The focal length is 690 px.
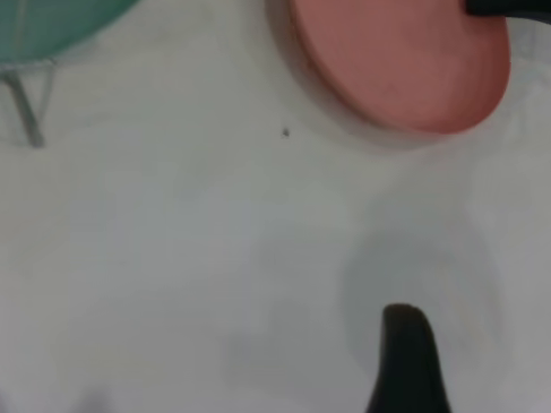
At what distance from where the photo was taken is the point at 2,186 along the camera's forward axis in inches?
14.11

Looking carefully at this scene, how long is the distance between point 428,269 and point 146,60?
0.233 meters

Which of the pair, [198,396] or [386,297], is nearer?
[198,396]

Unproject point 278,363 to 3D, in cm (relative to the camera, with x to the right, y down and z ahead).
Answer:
(0.2, 9.2, 40.5)

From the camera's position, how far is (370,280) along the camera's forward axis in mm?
452

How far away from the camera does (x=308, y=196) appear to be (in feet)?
1.462

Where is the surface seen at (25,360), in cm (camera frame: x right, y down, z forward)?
(-12.0, 7.4, 34.2)

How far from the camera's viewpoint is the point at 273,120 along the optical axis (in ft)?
1.470

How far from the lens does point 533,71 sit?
1.947 ft

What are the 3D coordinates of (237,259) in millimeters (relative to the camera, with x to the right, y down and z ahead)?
(-23, 31, 410)

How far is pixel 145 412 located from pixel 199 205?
0.118 metres

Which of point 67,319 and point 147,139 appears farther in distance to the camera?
point 147,139

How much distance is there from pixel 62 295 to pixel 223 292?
8.8 cm

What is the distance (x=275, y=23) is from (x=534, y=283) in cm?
27.6

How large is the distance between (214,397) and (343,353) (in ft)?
0.292

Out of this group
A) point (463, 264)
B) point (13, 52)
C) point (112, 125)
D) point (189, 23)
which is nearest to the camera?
point (13, 52)

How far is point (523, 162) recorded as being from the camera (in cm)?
55.7

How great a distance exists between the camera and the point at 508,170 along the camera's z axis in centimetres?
54.6

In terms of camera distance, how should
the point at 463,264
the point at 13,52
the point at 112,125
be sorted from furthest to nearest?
the point at 463,264 > the point at 112,125 > the point at 13,52

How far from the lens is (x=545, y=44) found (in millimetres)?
612

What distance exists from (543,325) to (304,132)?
0.238 meters

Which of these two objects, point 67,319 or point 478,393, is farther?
point 478,393

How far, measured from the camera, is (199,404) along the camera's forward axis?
37.6cm
